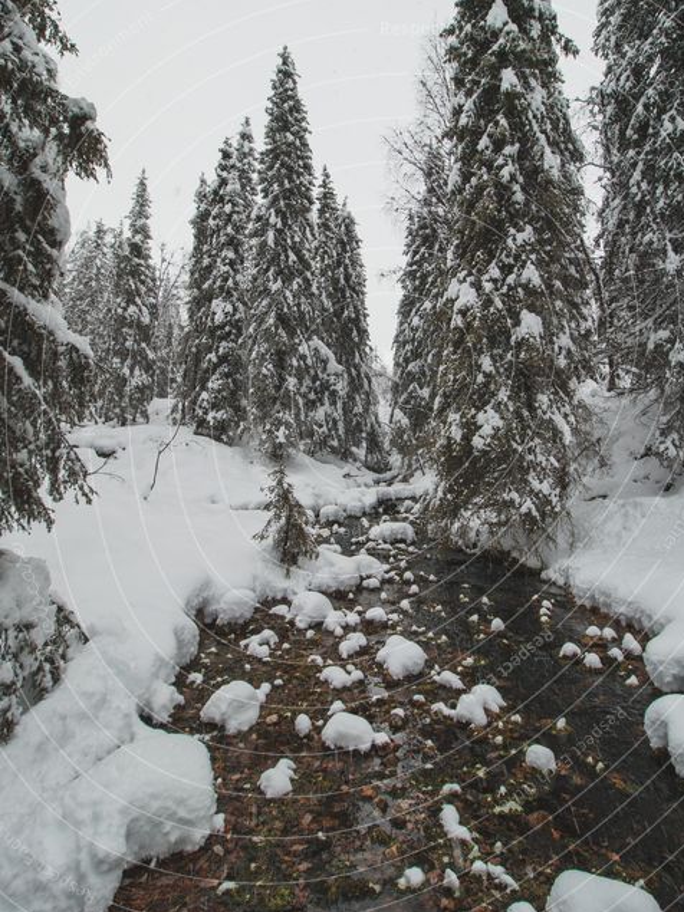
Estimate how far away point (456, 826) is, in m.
4.33
